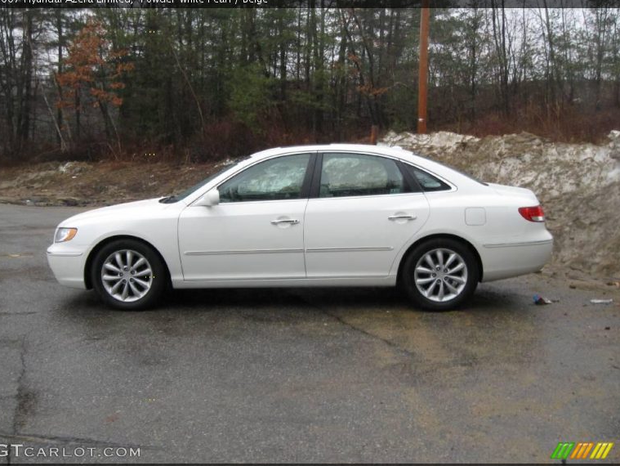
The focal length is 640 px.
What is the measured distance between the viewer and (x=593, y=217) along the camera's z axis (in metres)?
10.2

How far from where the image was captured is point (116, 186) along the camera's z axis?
23009 mm

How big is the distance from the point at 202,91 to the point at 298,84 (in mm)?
5093

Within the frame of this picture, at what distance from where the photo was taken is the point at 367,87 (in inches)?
1023

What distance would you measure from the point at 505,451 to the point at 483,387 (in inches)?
34.8

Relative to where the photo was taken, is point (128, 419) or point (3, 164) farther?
point (3, 164)

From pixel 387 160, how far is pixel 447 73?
65.8ft

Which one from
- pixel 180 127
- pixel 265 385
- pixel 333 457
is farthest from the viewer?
pixel 180 127

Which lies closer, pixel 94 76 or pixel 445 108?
pixel 445 108

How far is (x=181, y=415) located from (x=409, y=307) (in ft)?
9.84

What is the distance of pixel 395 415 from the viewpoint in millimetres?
3917

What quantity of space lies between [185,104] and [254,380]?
87.8 feet

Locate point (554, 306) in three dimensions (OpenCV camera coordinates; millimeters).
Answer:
(2475, 749, 6494)

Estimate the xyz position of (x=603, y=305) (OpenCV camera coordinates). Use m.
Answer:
(3.01, 0.74, 6.58)

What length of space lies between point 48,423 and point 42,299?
3189 millimetres

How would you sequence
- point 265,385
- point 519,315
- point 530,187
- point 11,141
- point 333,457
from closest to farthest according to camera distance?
point 333,457, point 265,385, point 519,315, point 530,187, point 11,141

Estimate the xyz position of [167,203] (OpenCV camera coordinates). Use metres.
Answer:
(-1.41, -0.30, 6.34)

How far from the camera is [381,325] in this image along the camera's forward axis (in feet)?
18.8

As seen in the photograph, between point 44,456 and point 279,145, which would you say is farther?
point 279,145

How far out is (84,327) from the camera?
5696mm

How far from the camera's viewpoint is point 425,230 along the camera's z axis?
5983 millimetres

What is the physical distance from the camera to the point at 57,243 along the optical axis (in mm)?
6253

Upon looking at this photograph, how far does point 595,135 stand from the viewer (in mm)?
14591
